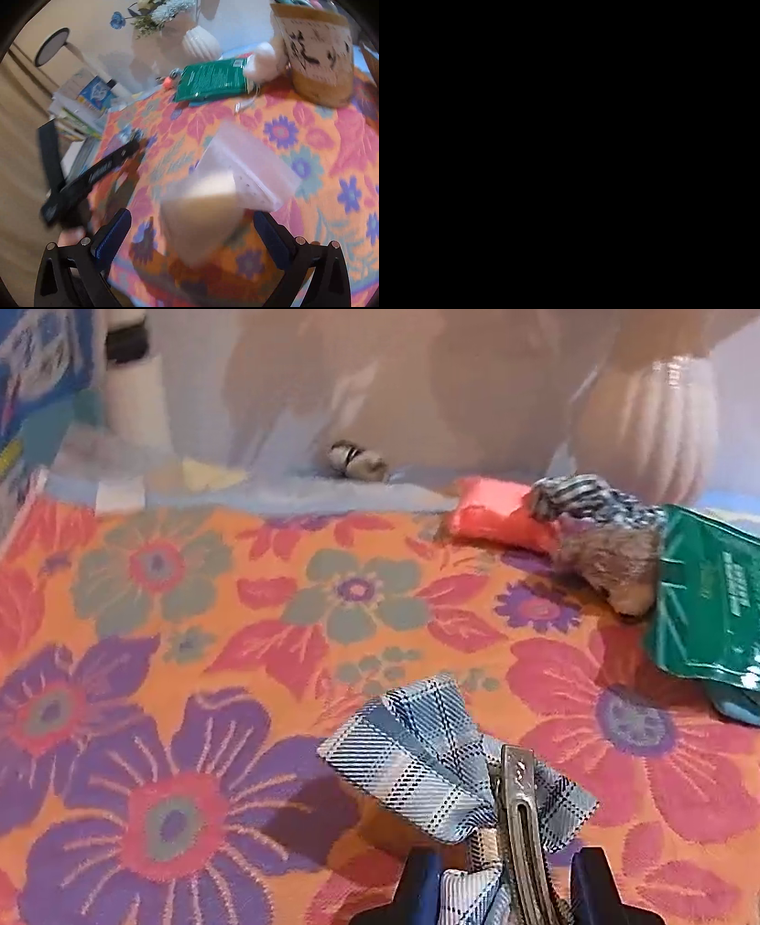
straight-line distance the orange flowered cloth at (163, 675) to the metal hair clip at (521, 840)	166 mm
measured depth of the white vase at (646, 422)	284 mm
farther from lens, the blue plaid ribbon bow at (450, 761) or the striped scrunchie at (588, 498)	the striped scrunchie
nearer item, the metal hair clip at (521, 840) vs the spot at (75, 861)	the metal hair clip at (521, 840)
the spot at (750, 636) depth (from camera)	178 mm
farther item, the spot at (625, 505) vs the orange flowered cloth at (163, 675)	the spot at (625, 505)
